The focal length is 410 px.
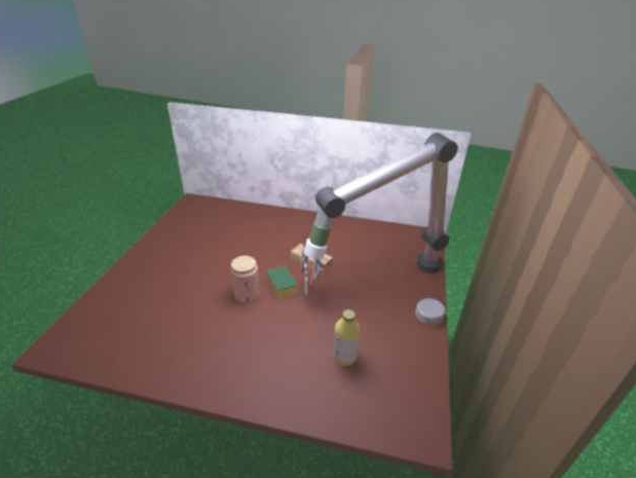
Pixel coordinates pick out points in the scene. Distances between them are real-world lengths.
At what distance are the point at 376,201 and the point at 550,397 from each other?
96.1cm

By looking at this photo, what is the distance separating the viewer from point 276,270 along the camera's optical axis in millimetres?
1345

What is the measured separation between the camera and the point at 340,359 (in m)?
1.082

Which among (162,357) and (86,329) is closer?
(162,357)

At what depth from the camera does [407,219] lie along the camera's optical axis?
5.423ft

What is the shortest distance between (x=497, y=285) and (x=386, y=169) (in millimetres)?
578

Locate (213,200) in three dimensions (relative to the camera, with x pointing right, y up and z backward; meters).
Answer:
(-0.457, 0.166, -1.781)

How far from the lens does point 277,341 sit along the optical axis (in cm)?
115.2

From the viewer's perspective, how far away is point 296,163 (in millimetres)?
1626

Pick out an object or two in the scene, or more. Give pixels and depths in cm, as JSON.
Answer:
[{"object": "sponge", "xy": [282, 282], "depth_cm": 130.0}, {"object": "jar", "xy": [245, 279], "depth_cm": 121.4}, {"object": "can", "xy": [431, 311], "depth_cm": 121.3}, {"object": "bottle", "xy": [346, 339], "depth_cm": 103.2}]

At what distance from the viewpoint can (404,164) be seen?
1132mm

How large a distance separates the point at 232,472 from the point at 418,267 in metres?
1.000

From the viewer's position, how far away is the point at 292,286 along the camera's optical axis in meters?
1.287

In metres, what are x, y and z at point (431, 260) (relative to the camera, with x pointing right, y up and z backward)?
(0.388, -0.074, -1.396)

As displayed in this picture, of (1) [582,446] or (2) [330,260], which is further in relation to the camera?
(2) [330,260]

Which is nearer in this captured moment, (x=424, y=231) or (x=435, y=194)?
(x=435, y=194)

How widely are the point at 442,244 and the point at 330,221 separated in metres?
0.431

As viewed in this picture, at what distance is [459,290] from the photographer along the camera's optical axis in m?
2.305
